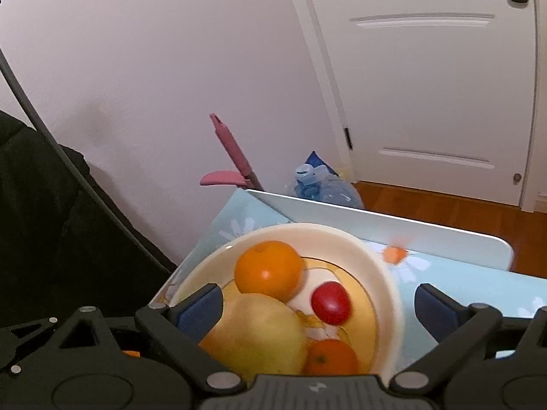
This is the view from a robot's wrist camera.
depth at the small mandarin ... 195 millimetres
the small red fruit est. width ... 29 millimetres
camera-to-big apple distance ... 172 millimetres
